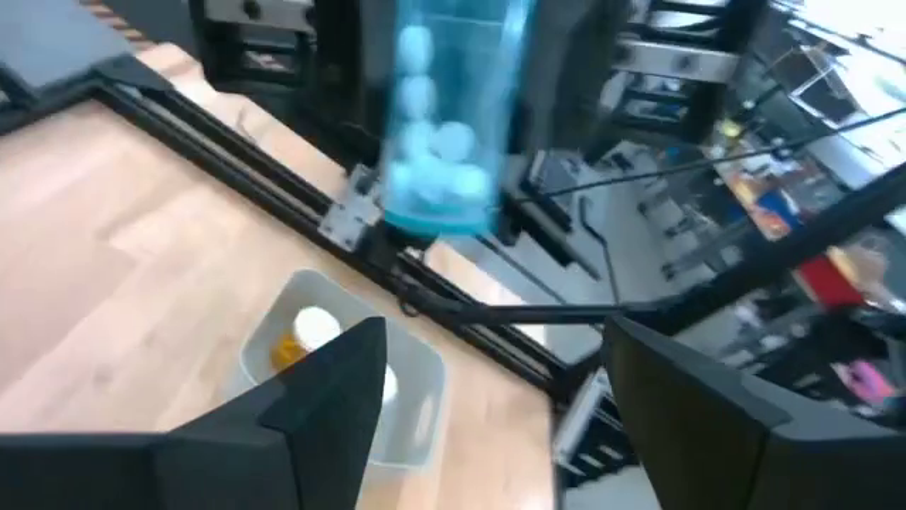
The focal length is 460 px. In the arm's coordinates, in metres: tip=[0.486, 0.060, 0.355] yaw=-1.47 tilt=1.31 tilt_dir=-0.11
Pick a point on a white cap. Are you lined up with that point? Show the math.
White cap: at (316, 326)
Going straight down, the gripper lands: below the picture
Gap right in the picture ≈ 0.036 m
Gap up in the picture ≈ 0.226 m
Picture right, in the arm's axes = (cos(yaw), sin(yaw)) = (cos(-1.47), sin(-1.47)) = (0.101, -0.995)
Picture up, in the arm's axes = (-sin(yaw), cos(yaw)) = (0.995, 0.101)
Move = gap right × picture right + gap up × picture up = 0.036 × (0.101, -0.995) + 0.226 × (0.995, 0.101) = (0.229, -0.013) m
New position = tip + move = (0.486, 0.060) + (0.229, -0.013) = (0.715, 0.047) m
Length of the move = √(0.229² + (-0.013)²) = 0.229 m
Lined up (within 0.02 m)? 0.229 ≥ 0.02, so no
